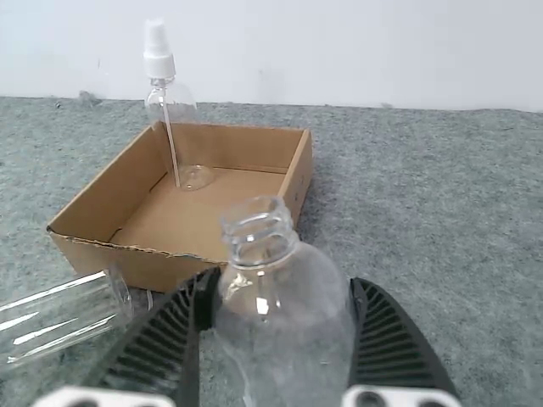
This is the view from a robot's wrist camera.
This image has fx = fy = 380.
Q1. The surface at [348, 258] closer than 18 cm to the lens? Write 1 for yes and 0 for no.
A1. 0

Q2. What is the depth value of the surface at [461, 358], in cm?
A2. 22.9 cm

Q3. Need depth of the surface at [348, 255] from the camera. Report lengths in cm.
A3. 29.6 cm

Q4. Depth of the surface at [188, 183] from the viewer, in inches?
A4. 15.0 in

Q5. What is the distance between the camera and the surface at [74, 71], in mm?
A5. 528 mm

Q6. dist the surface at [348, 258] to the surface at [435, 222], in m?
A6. 0.081 m

